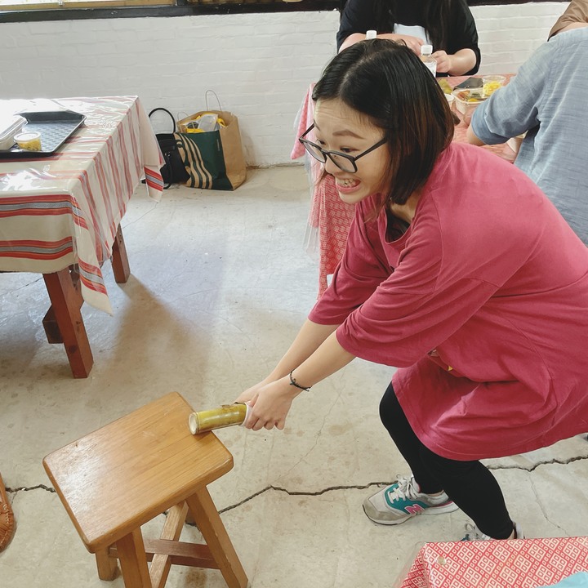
length of the black handbag at [171, 155] ... 1.2 feet
true width of the paper shopping bag at [212, 153] ... 0.9 feet
larger object (the white sneaker at [404, 503] vs the black framed glasses at [335, 155]) ... the white sneaker
farther from camera (the bowl of food at [467, 102] vs the black framed glasses at [335, 155]) ... the bowl of food
the bamboo tube at [218, 417] observed depth ... 6.4 feet
camera range to the white sneaker at [404, 503] ... 7.5 feet
